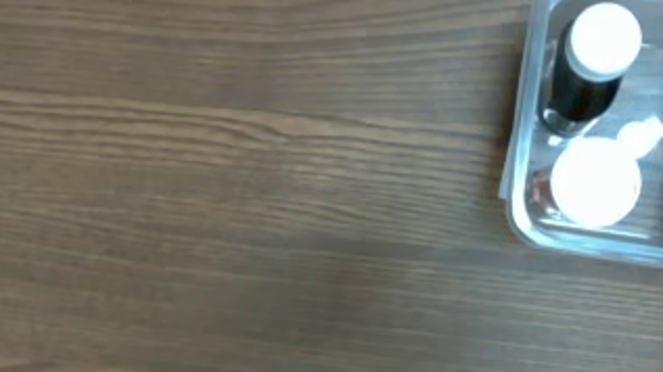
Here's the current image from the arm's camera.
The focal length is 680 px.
Measured across, the dark bottle comes to 2.9 cm.
The range from the camera to the dark bottle is 28.4 cm.
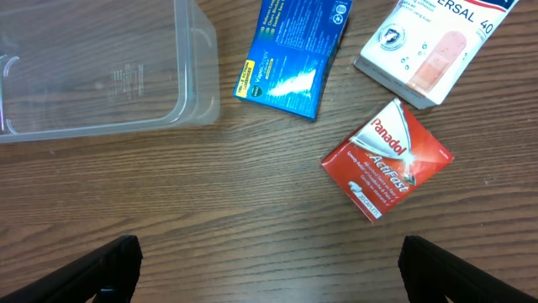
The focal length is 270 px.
Measured across, the red box at (x=391, y=155) comes to 8.5 cm.
The range from the camera to the red box at (x=391, y=155) is 23.4 cm.
